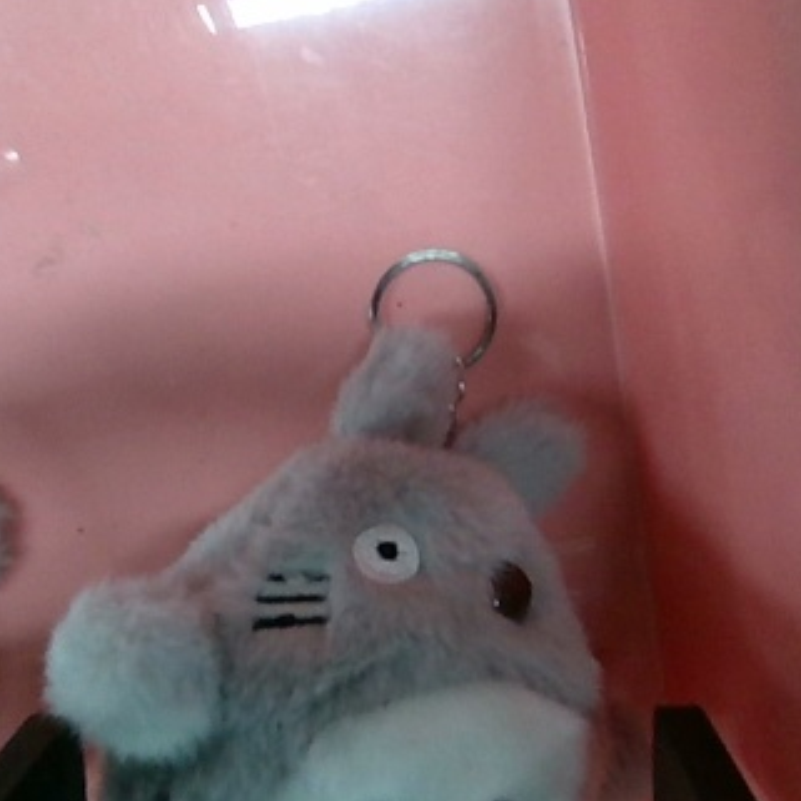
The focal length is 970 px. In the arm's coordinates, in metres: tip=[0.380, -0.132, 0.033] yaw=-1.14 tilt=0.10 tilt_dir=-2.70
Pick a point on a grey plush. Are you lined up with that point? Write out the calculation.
Grey plush: pixel (353, 622)
Spot straight below the gripper: (368, 727)
Error right in the picture ≈ -0.001 m
Error up in the picture ≈ 0.024 m
Picture right, in the arm's axes = (cos(yaw), sin(yaw)) = (cos(-1.14), sin(-1.14)) = (0.418, -0.909)
Picture up, in the arm's axes = (-sin(yaw), cos(yaw)) = (0.909, 0.418)
Move = error right × picture right + error up × picture up = -0.001 × (0.418, -0.909) + 0.024 × (0.909, 0.418) = (0.021, 0.011) m
Target = tip + move = (0.380, -0.132) + (0.021, 0.011) = (0.401, -0.121) m
Distance to move = √(0.021² + 0.011²) = 0.024 m
Lined up (within 0.02 m)? 0.024 ≥ 0.02, so no
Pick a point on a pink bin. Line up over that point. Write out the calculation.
Pink bin: pixel (727, 273)
Spot straight below the gripper: (368, 727)
Error right in the picture ≈ 0.051 m
Error up in the picture ≈ 0.079 m
Picture right, in the arm's axes = (cos(yaw), sin(yaw)) = (cos(-1.14), sin(-1.14)) = (0.418, -0.909)
Picture up, in the arm's axes = (-sin(yaw), cos(yaw)) = (0.909, 0.418)
Move = error right × picture right + error up × picture up = 0.051 × (0.418, -0.909) + 0.079 × (0.909, 0.418) = (0.093, -0.013) m
Target = tip + move = (0.380, -0.132) + (0.093, -0.013) = (0.473, -0.145) m
Distance to move = √(0.093² + (-0.013)²) = 0.094 m
Lined up already (within 0.02 m)? 0.094 ≥ 0.02, so no
